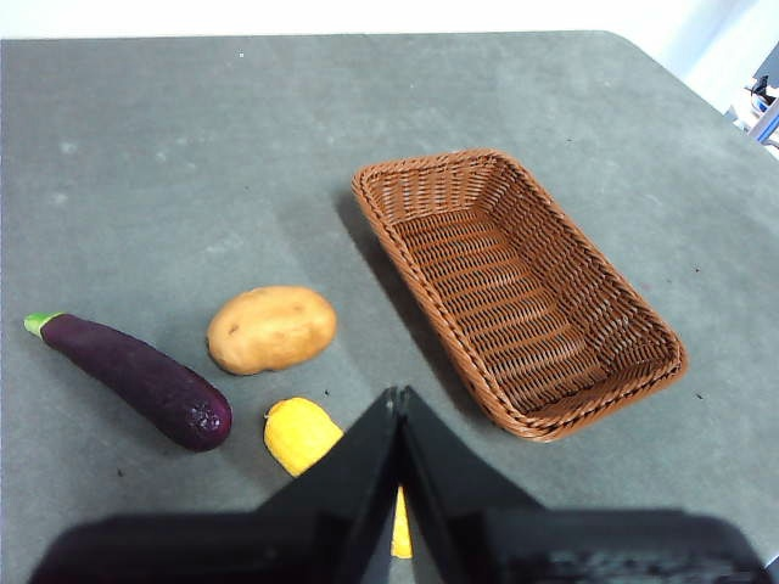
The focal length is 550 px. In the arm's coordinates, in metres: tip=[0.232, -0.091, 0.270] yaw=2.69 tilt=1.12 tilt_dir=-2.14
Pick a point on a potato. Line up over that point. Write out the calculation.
Potato: pixel (274, 327)
Going straight down, the gripper lands: below the picture
Gap right in the picture ≈ -0.044 m
Gap up in the picture ≈ 0.181 m
Picture right, in the arm's axes = (cos(yaw), sin(yaw)) = (cos(2.69), sin(2.69)) = (-0.900, 0.436)
Picture up, in the arm's axes = (-sin(yaw), cos(yaw)) = (-0.436, -0.900)
Move = gap right × picture right + gap up × picture up = -0.044 × (-0.900, 0.436) + 0.181 × (-0.436, -0.900) = (-0.039, -0.182) m
Goal = tip + move = (0.232, -0.091) + (-0.039, -0.182) = (0.193, -0.273) m
Distance to move = √((-0.039)² + (-0.182)²) = 0.186 m
Lined up already (within 0.02 m)? 0.186 ≥ 0.02, so no
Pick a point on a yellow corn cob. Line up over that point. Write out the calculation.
Yellow corn cob: pixel (301, 432)
Going straight down, the gripper lands: below the picture
Gap right in the picture ≈ -0.015 m
Gap up in the picture ≈ 0.109 m
Picture right, in the arm's axes = (cos(yaw), sin(yaw)) = (cos(2.69), sin(2.69)) = (-0.900, 0.436)
Picture up, in the arm's axes = (-sin(yaw), cos(yaw)) = (-0.436, -0.900)
Move = gap right × picture right + gap up × picture up = -0.015 × (-0.900, 0.436) + 0.109 × (-0.436, -0.900) = (-0.034, -0.105) m
Goal = tip + move = (0.232, -0.091) + (-0.034, -0.105) = (0.198, -0.196) m
Distance to move = √((-0.034)² + (-0.105)²) = 0.110 m
Lined up already (within 0.02 m)? 0.110 ≥ 0.02, so no
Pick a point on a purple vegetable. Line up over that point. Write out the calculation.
Purple vegetable: pixel (177, 400)
Going straight down, the gripper lands: below the picture
Gap right in the picture ≈ -0.096 m
Gap up in the picture ≈ 0.122 m
Picture right, in the arm's axes = (cos(yaw), sin(yaw)) = (cos(2.69), sin(2.69)) = (-0.900, 0.436)
Picture up, in the arm's axes = (-sin(yaw), cos(yaw)) = (-0.436, -0.900)
Move = gap right × picture right + gap up × picture up = -0.096 × (-0.900, 0.436) + 0.122 × (-0.436, -0.900) = (0.033, -0.152) m
Goal = tip + move = (0.232, -0.091) + (0.033, -0.152) = (0.265, -0.243) m
Distance to move = √(0.033² + (-0.152)²) = 0.156 m
Lined up already (within 0.02 m)? 0.156 ≥ 0.02, so no
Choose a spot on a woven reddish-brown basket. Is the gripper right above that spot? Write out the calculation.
Woven reddish-brown basket: pixel (550, 337)
Going straight down, the gripper lands: below the picture
Gap right in the picture ≈ 0.201 m
Gap up in the picture ≈ 0.244 m
Picture right, in the arm's axes = (cos(yaw), sin(yaw)) = (cos(2.69), sin(2.69)) = (-0.900, 0.436)
Picture up, in the arm's axes = (-sin(yaw), cos(yaw)) = (-0.436, -0.900)
Move = gap right × picture right + gap up × picture up = 0.201 × (-0.900, 0.436) + 0.244 × (-0.436, -0.900) = (-0.287, -0.132) m
Goal = tip + move = (0.232, -0.091) + (-0.287, -0.132) = (-0.055, -0.223) m
Distance to move = √((-0.287)² + (-0.132)²) = 0.316 m
Lined up (within 0.02 m)? 0.316 ≥ 0.02, so no
